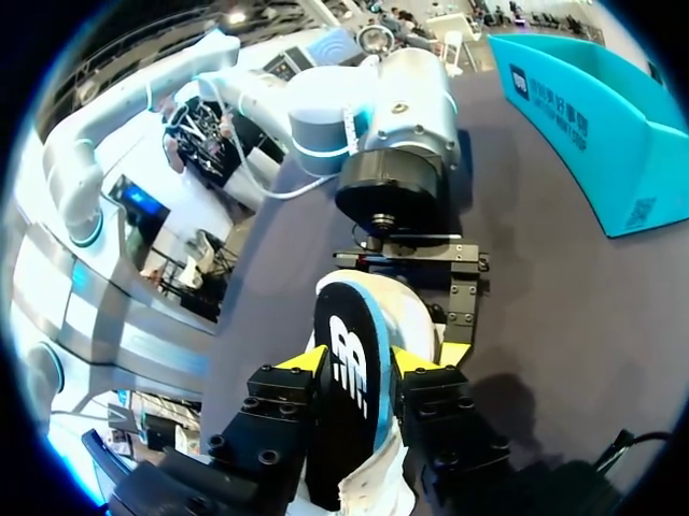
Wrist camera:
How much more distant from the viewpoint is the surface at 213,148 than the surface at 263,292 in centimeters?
72.8 centimetres
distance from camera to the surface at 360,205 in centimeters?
13.9 centimetres
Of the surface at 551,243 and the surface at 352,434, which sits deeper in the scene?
the surface at 551,243
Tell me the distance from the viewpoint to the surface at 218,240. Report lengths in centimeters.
182.1 centimetres
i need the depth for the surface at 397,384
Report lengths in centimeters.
8.9 centimetres
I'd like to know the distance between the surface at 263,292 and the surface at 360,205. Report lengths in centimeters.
28.8 centimetres
